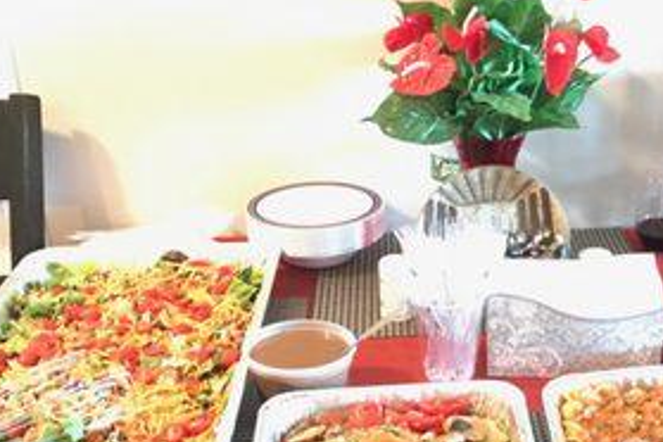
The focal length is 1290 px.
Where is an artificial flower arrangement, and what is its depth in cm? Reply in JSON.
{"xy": [488, 67], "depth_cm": 147.1}
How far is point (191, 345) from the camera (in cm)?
138.3
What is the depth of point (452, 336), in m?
1.30
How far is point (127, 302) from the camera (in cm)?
146.5
